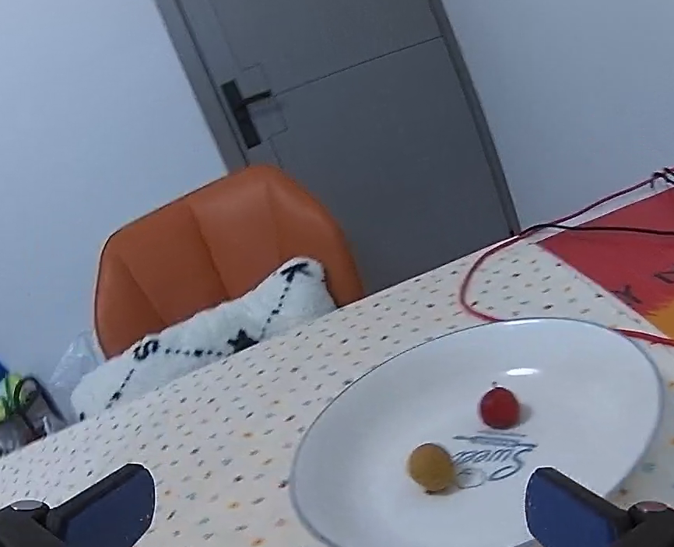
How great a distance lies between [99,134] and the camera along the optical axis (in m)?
1.83

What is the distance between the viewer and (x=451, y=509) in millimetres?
281

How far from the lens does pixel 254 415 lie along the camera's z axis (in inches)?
18.86

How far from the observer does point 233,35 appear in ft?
5.87

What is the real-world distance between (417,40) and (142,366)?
1476mm

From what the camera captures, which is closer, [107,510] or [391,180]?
[107,510]

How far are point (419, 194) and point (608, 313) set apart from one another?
5.350ft

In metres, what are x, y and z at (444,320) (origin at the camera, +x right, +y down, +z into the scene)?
(0.095, 0.040, 0.507)

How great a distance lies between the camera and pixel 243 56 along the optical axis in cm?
181.4

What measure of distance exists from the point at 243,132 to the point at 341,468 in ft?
5.53

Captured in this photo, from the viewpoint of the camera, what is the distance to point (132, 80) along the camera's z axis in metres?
1.80

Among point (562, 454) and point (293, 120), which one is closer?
point (562, 454)

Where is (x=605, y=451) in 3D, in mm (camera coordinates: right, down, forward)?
(136, 87, 261)

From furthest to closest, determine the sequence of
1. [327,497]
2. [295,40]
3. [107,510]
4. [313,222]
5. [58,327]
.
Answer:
[58,327], [295,40], [313,222], [327,497], [107,510]

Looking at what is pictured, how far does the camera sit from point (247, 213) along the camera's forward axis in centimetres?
104.9

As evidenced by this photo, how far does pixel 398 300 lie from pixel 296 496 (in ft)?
1.08

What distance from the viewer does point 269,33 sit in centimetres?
180.4

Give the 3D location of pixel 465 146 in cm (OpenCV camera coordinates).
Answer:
(44.8, -45.0, 197.5)

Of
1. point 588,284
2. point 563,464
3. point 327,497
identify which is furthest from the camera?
point 588,284

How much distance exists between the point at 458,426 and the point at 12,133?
197.2cm

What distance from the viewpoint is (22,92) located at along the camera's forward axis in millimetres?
1749

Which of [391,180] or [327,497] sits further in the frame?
[391,180]

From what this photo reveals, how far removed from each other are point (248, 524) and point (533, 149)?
61.86 inches
